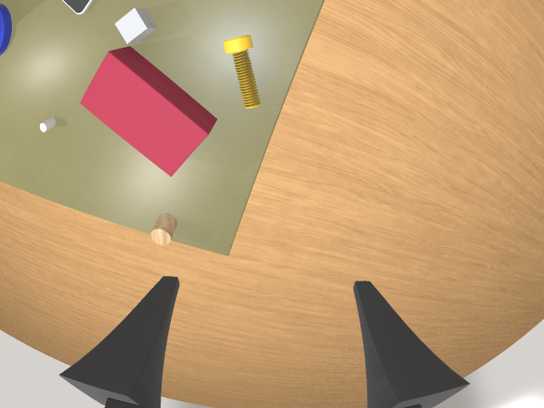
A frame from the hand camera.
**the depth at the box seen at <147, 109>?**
Estimated at 275 millimetres.

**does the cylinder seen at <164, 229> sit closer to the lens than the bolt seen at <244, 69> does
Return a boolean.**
false

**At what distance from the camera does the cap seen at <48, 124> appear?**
About 310 millimetres.

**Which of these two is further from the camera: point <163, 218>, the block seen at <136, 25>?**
Point <163, 218>, it's more distant.

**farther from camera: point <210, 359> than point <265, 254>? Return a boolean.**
true

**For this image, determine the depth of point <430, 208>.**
Somewhere near 1251 millimetres.

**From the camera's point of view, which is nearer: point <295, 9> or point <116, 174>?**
That would be point <295, 9>.

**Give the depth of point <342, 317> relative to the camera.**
1797 millimetres.

